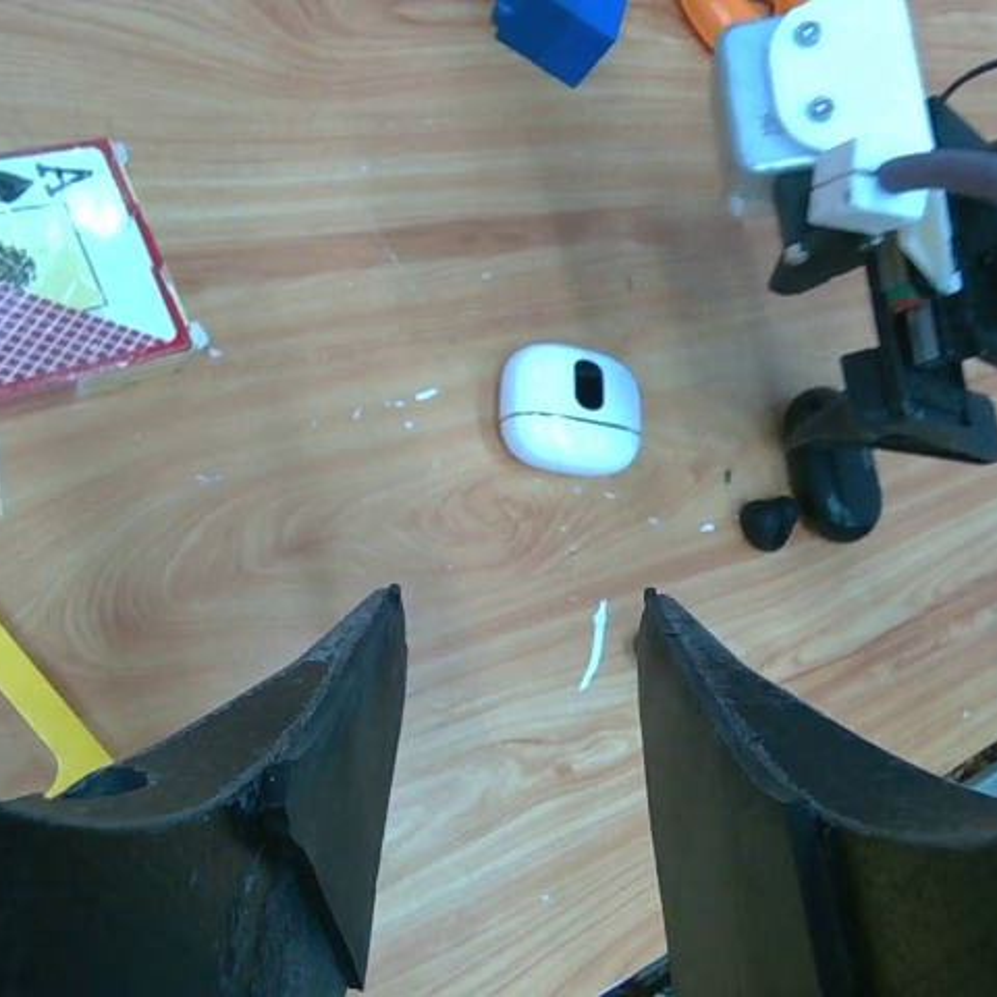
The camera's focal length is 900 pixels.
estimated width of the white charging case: 51 mm
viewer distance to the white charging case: 308 mm
